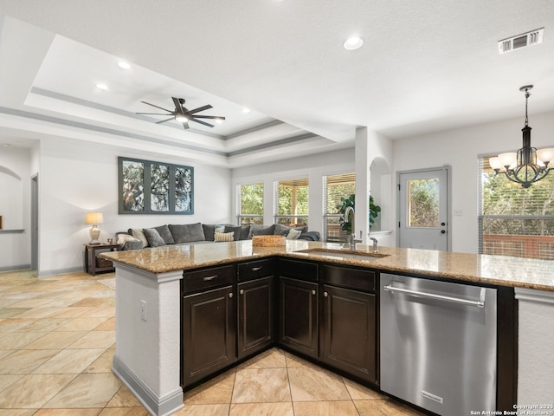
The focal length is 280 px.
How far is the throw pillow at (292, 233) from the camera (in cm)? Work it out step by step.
Edges: (287, 234), (301, 234)
Real size ≈ 29.1 cm
Size in the image = 301 - 287 = 14 px
Depth = focal length · real size / size in the image = 280 · 29.1 / 14 = 582.0 cm
